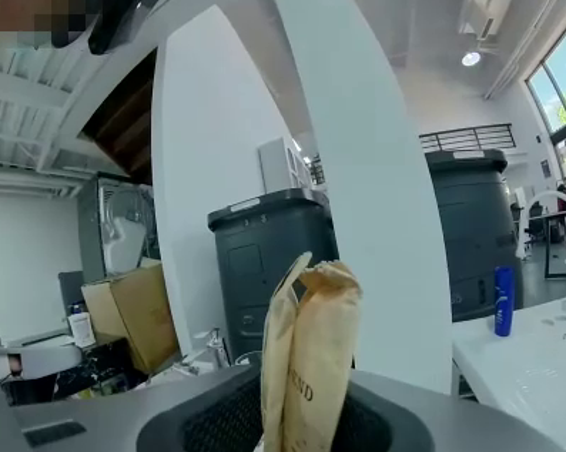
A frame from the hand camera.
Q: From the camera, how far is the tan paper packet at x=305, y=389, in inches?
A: 2.6
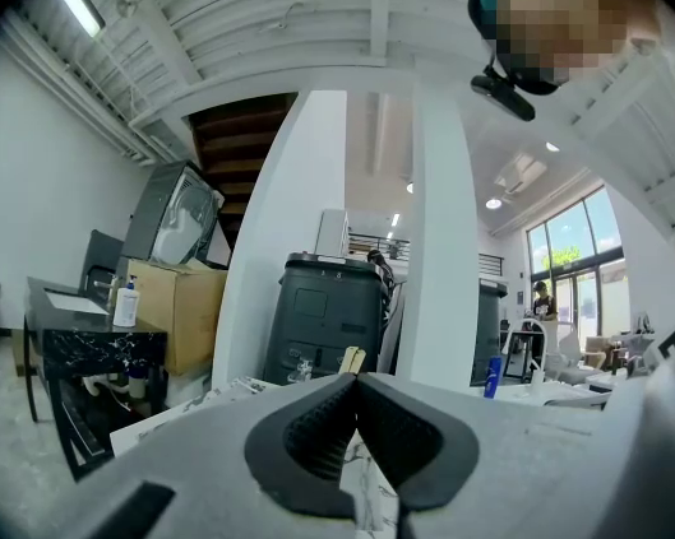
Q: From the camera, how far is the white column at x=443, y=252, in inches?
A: 23.2
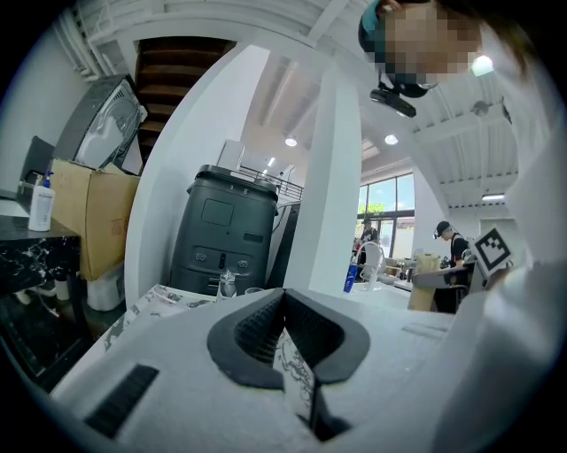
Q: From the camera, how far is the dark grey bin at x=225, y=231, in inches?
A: 26.8
